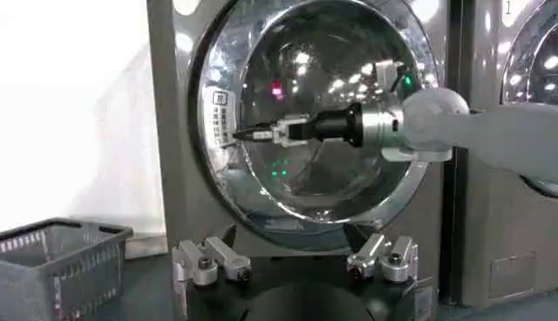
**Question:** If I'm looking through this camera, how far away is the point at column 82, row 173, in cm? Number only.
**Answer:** 104.4

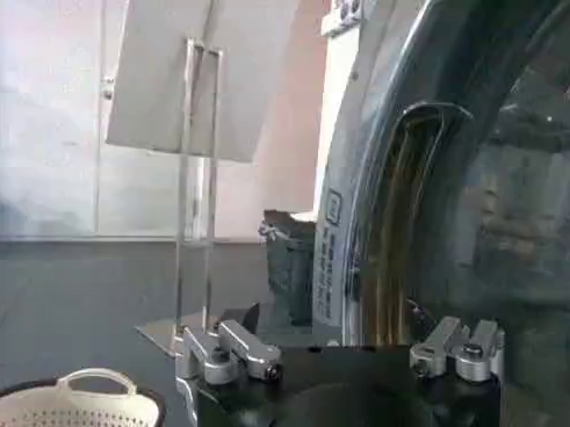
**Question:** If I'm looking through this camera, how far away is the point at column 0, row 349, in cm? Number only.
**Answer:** 125.3

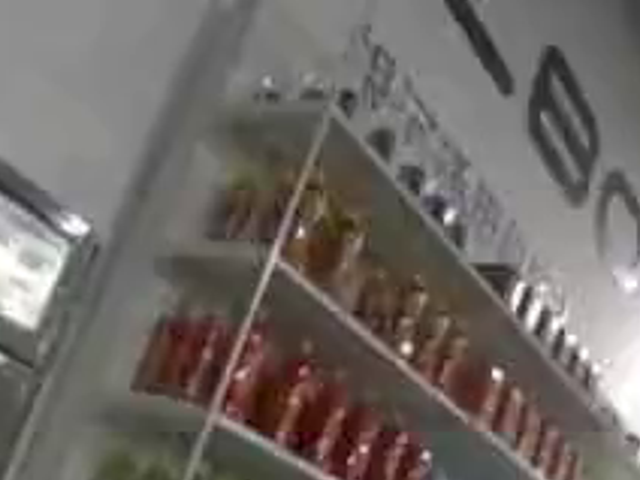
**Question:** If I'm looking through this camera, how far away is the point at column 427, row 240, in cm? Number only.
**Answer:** 249.9

